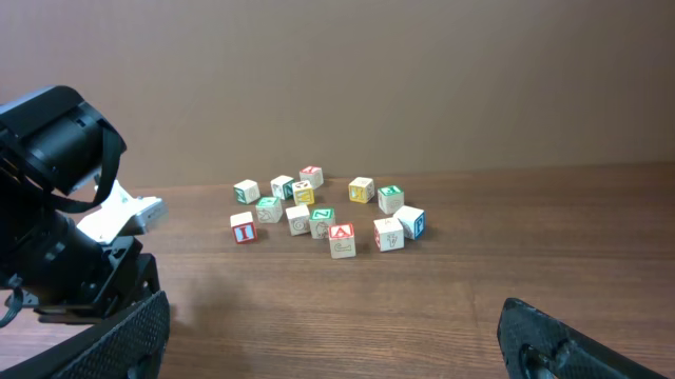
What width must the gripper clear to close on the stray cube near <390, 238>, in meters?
0.035 m
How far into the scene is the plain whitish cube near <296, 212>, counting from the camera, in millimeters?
481 mm
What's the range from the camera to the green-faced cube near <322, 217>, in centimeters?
45.9 cm
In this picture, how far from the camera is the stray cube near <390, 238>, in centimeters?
41.6 cm
